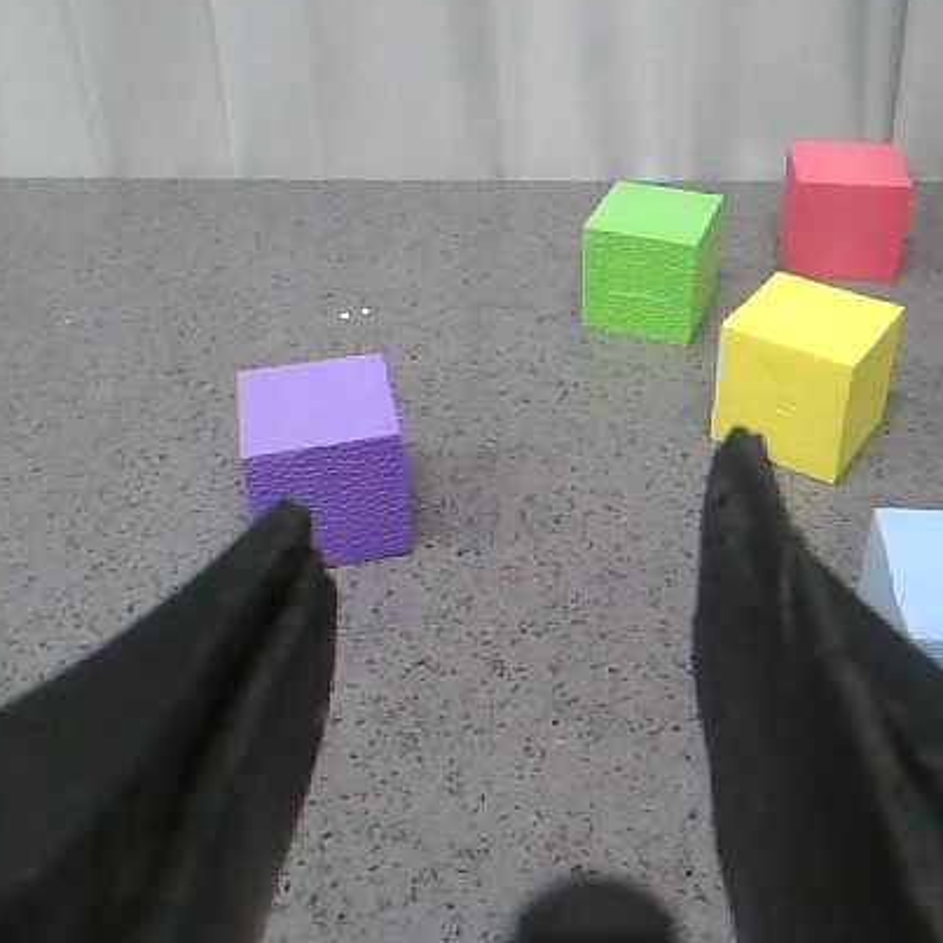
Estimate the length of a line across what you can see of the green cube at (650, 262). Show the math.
True size ≈ 8.1 cm
Endpoints: (639, 335), (662, 187)
Size in the image = √((662 - 639)² + (335 - 187)²) = 150 px
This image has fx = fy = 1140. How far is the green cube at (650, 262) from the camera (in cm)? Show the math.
Distance = focal length × true size / size in the image = 1140 × 8.1 / 150 = 61.6 cm
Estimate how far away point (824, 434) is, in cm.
49.4
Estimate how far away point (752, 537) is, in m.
0.106
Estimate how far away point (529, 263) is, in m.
0.682
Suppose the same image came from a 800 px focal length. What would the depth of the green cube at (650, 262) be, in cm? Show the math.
Distance = focal length × true size / size in the image = 800 × 8.1 / 150 = 43.2 cm
